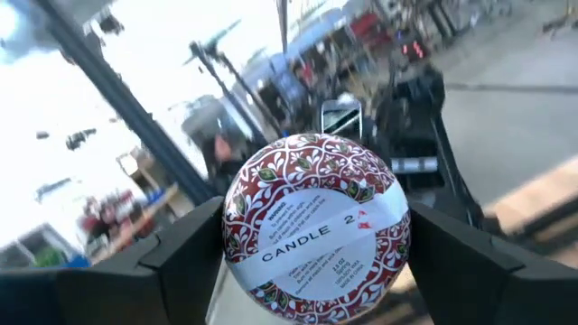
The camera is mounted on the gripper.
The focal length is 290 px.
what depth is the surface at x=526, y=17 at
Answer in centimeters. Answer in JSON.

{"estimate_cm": 416.5}

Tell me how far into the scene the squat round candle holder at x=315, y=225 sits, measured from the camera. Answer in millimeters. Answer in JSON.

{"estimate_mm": 87}

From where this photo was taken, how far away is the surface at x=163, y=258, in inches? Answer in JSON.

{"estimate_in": 2.4}

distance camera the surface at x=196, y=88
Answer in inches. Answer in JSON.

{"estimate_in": 149.0}

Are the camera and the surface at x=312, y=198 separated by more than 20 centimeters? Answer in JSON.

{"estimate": false}

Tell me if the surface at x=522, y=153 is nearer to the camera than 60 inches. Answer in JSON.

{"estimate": false}

